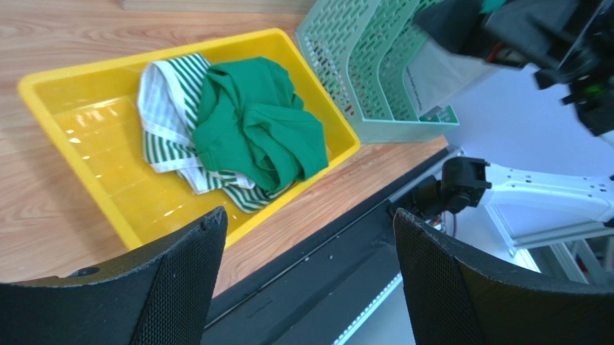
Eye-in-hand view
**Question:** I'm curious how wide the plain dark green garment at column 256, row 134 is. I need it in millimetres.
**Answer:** 160 millimetres

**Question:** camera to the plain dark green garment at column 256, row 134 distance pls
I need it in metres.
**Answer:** 0.389 metres

